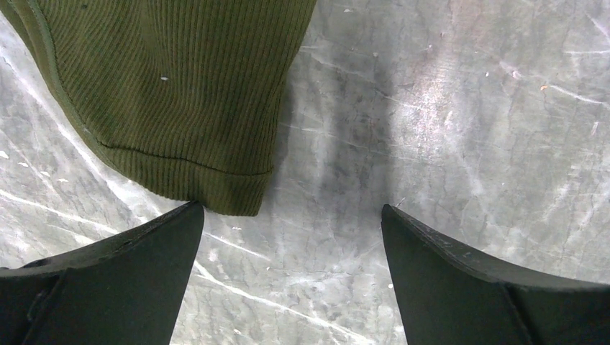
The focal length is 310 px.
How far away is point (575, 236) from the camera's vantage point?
5.97 inches

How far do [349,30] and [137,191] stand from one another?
126 millimetres

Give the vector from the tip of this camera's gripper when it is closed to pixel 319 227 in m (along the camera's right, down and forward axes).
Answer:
(0.014, 0.009, 0.009)

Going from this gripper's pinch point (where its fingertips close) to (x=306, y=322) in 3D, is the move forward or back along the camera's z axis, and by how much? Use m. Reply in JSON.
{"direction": "forward", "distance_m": 0.037}

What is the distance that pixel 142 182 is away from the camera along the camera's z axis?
13.8 centimetres

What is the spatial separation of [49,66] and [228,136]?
0.075 meters

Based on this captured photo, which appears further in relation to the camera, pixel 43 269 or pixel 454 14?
pixel 454 14

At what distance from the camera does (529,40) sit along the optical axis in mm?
118

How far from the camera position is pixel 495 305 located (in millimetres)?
61

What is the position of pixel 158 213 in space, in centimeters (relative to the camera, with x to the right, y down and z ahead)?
(-7.5, 2.0, 16.0)

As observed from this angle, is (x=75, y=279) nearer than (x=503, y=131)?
Yes

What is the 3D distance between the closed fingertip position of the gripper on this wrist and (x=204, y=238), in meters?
0.052

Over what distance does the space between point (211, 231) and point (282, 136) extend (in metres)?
0.065

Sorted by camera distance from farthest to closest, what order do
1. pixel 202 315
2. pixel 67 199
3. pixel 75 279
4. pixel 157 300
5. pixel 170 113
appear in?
pixel 202 315 → pixel 67 199 → pixel 170 113 → pixel 157 300 → pixel 75 279

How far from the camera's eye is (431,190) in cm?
14.6

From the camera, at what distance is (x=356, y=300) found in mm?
177

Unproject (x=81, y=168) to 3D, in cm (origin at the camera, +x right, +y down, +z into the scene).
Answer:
(-11.0, -0.3, 15.2)

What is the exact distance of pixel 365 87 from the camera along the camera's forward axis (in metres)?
0.129

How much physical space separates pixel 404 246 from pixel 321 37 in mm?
87

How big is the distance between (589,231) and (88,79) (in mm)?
238

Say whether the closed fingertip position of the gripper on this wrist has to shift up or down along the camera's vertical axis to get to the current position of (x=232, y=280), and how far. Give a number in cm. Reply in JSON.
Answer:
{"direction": "down", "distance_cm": 4.3}

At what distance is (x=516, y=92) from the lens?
0.413 ft

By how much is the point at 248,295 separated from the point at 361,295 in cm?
6.5

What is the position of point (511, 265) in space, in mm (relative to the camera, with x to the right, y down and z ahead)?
(53, 23, 79)

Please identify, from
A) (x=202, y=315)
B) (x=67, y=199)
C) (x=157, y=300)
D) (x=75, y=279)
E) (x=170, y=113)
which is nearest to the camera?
(x=75, y=279)

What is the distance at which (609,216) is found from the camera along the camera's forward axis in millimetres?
146

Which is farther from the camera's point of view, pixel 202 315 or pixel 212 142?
pixel 202 315
